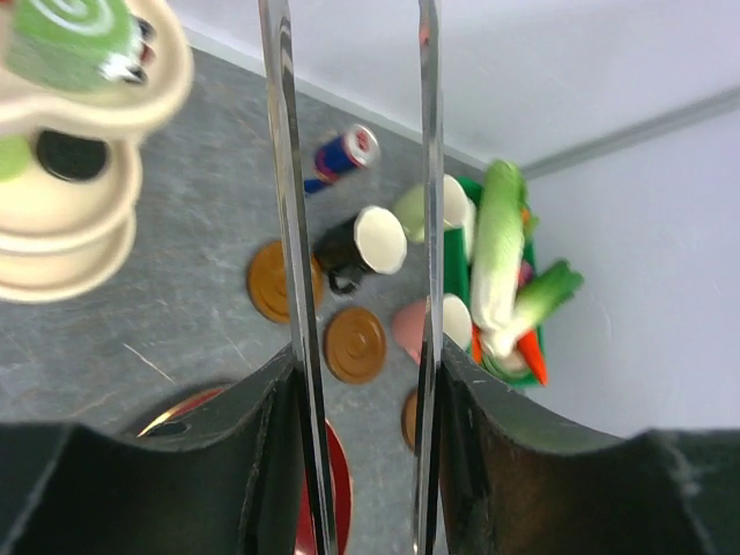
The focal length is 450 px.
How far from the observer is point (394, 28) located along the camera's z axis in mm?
596

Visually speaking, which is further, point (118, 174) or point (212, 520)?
point (118, 174)

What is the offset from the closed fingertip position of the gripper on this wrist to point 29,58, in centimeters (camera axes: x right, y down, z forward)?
(-16.3, -12.4, 6.4)

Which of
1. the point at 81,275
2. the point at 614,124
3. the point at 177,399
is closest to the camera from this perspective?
the point at 81,275

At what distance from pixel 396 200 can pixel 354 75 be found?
20.5 centimetres

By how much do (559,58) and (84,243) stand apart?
0.664 metres

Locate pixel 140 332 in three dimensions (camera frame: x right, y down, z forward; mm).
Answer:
(-247, 56, 470)

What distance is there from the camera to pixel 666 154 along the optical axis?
0.827m

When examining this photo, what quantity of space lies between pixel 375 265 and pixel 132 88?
0.344m

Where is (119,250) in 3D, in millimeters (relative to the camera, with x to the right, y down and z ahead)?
(-260, -29, 454)

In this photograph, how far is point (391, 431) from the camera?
26.66 inches

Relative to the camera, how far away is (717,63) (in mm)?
691

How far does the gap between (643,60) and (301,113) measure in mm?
522

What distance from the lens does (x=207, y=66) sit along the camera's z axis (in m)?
0.570

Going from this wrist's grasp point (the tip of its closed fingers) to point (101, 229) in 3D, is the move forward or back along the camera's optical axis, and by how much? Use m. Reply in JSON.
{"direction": "forward", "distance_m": 0.180}

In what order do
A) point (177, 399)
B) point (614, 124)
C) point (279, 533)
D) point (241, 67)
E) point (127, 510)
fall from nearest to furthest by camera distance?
point (127, 510) < point (279, 533) < point (177, 399) < point (241, 67) < point (614, 124)

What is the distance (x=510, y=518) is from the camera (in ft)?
0.199

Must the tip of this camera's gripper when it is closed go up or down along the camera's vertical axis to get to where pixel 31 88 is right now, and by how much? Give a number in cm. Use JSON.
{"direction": "up", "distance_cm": 11.3}

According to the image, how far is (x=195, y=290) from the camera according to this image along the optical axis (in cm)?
51.6

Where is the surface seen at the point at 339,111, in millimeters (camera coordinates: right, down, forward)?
(-59, -263, 711)

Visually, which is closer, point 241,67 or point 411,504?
point 241,67

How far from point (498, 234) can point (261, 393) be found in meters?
0.706

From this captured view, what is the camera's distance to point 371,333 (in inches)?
26.35

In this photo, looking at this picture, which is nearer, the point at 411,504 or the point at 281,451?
the point at 281,451

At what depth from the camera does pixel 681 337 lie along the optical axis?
2.559 feet

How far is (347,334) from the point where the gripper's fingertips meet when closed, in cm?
49.6

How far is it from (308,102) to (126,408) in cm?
47.5
